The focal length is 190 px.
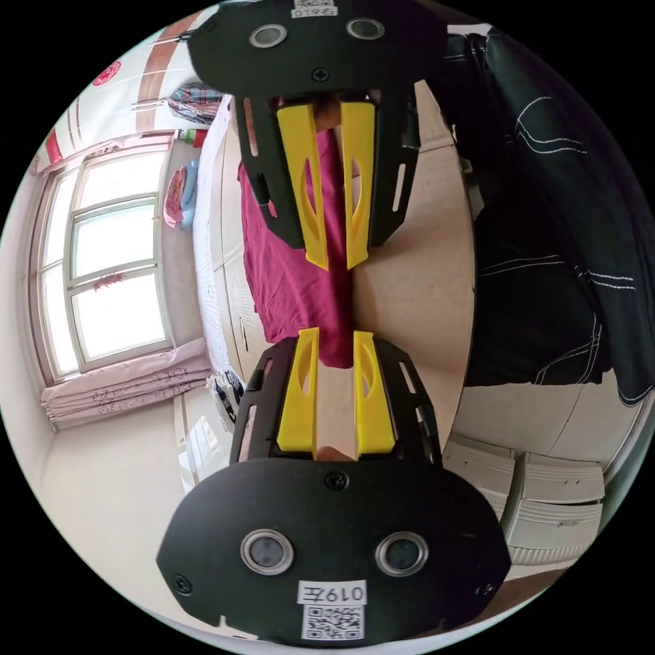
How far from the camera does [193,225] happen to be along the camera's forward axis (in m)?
2.186

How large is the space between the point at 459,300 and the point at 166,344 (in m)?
3.911

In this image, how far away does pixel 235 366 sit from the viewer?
119.8 cm

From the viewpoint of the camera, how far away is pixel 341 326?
10.69 inches

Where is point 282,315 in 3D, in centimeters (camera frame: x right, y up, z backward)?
(-10.3, 3.8, -40.3)

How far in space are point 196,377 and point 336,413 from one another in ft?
10.854

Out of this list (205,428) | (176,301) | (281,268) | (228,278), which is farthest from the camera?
(176,301)

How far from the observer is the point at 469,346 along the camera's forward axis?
0.540ft

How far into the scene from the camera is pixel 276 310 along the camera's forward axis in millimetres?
420

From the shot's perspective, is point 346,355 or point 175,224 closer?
point 346,355

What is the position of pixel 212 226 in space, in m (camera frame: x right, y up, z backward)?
(-0.763, 0.693, -0.996)

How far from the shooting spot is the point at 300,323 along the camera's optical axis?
13.56 inches

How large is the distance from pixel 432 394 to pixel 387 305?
124 millimetres

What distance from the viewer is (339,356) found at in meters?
0.283

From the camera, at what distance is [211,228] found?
103.1cm

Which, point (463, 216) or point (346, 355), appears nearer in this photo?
point (463, 216)

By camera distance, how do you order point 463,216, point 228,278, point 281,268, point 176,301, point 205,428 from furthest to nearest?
point 176,301 → point 205,428 → point 228,278 → point 281,268 → point 463,216

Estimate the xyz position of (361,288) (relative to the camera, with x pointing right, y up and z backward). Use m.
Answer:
(0.043, 0.061, -0.256)

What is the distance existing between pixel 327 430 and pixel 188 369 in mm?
3232

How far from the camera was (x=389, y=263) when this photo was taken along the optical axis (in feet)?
0.706

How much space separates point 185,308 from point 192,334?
0.467 m

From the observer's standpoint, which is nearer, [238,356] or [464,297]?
[464,297]

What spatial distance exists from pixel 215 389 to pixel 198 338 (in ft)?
6.842
